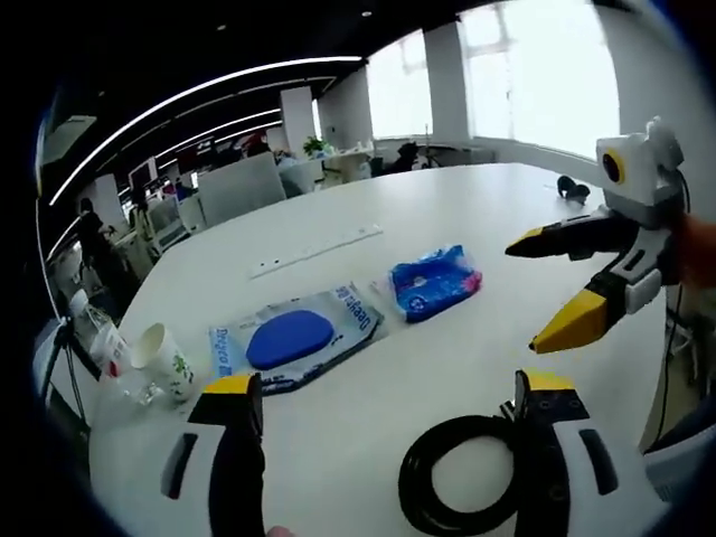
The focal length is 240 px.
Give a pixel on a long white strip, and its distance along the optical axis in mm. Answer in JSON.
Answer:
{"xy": [317, 251], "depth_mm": 465}

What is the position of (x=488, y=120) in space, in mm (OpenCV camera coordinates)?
(1173, -1688, 1969)

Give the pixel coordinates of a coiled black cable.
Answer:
(459, 487)

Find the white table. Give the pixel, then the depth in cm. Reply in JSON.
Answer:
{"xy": [448, 224], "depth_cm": 51.3}

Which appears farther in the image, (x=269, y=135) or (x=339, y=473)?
(x=269, y=135)

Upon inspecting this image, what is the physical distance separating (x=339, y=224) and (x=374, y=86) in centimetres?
422.1

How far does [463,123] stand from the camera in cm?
218.5

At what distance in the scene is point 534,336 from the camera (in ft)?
0.76

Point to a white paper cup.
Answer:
(166, 360)

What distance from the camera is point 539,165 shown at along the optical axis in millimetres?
1648

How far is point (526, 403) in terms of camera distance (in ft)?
0.22

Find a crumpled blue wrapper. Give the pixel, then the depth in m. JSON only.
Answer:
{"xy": [436, 282], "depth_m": 0.316}

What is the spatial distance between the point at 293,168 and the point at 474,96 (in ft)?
7.01

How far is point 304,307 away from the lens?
1.003 ft

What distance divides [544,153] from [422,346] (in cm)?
228.3

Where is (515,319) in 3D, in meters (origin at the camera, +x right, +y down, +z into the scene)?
(0.168, 0.054, 0.258)

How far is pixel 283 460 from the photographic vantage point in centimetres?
14.7

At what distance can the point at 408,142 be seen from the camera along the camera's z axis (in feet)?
7.81

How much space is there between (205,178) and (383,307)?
3.895 ft

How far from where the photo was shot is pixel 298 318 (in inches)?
11.18

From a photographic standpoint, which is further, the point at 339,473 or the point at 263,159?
the point at 263,159

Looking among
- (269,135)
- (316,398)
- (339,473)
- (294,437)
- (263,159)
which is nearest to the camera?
(339,473)
